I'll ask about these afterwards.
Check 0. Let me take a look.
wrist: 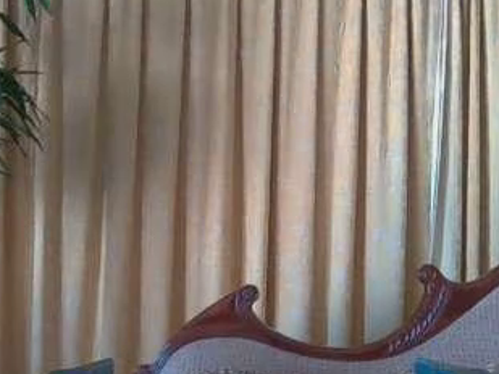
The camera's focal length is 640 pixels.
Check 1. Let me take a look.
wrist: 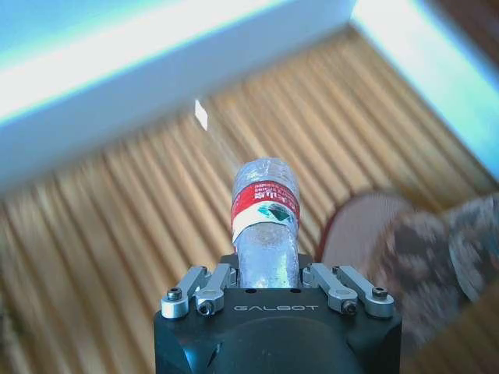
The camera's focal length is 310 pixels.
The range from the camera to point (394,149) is 1.69 m.
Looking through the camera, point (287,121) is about 1.67 m away.
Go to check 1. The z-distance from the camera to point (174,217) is 1.45 m.
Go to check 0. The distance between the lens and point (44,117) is 2.56 m.
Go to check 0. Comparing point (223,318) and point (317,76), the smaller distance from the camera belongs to point (223,318).
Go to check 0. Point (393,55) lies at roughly 2.56 m from the camera.
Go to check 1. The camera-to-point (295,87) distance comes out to 1.74 m.
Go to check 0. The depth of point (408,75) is 2.56 m.
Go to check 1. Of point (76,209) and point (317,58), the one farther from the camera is point (317,58).
